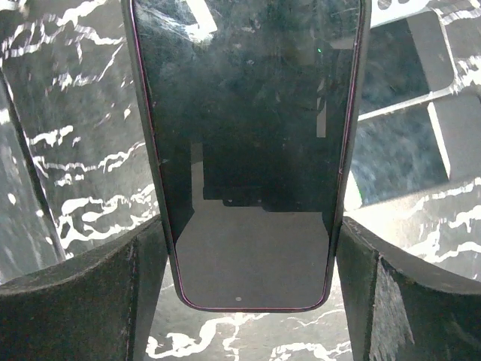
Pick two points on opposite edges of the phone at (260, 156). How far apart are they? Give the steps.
Real size ≈ 6.9 cm
Opposite edges: (156, 156), (349, 156)
Apparent size = 349 - 156 = 193 px
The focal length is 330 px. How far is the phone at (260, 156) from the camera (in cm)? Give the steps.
Distance from the camera = focal length × real size / apparent size = 330 × 6.9 / 193 = 11.8 cm
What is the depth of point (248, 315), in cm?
29.3
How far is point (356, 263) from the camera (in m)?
0.113
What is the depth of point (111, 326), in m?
0.088
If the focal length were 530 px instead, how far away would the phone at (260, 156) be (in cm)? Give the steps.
Distance from the camera = focal length × real size / apparent size = 530 × 6.9 / 193 = 18.9 cm
